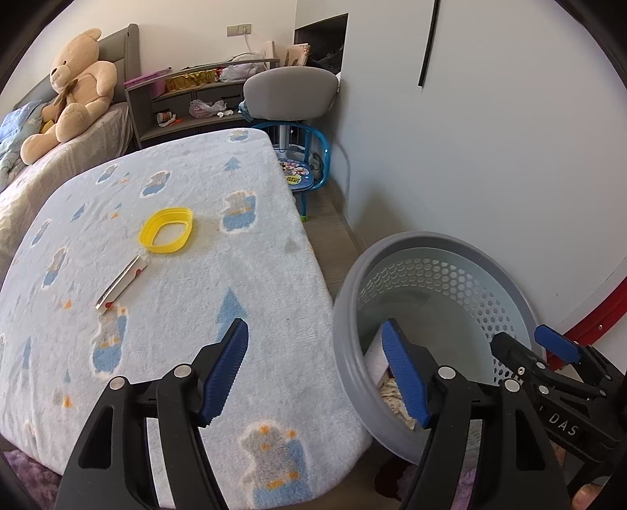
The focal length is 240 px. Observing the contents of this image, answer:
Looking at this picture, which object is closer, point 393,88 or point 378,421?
point 378,421

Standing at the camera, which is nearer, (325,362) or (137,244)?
(325,362)

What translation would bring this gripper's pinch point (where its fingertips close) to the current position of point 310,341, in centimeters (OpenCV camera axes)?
(-0.3, 2.9, 7.2)

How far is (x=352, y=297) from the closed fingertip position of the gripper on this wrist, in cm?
7.6

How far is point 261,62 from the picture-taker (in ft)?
3.493

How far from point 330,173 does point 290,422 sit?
1.042 meters

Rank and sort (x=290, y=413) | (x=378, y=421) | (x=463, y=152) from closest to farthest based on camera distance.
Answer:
1. (x=378, y=421)
2. (x=290, y=413)
3. (x=463, y=152)

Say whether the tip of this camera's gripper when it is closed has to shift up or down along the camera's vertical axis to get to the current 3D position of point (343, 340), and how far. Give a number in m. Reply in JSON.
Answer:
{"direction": "down", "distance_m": 0.020}

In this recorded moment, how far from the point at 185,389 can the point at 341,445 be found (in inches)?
5.52

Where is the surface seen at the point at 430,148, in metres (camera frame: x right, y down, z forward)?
(0.248, -0.256, 0.431)

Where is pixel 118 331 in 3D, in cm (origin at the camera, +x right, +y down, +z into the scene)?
(-20.3, 6.5, 18.2)

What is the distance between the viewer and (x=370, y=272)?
24.1 cm

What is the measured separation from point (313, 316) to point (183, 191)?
291 millimetres

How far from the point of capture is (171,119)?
3.261 feet

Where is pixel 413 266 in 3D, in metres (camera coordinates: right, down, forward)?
(0.128, -0.002, 0.298)

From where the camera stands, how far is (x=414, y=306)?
354mm

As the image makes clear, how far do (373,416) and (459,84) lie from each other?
20.44 inches

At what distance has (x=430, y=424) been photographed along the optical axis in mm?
60

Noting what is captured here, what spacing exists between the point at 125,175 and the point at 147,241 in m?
0.287

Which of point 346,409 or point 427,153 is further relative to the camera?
point 427,153

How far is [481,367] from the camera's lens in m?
0.269

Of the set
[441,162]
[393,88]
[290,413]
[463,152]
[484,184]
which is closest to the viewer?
[290,413]

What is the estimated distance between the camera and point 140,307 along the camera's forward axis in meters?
0.204

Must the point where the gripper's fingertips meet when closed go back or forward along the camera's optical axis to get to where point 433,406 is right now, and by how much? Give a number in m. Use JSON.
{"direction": "back", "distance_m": 0.068}

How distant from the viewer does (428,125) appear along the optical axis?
414mm

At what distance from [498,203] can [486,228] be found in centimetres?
5.1

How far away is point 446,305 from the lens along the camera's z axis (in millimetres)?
329
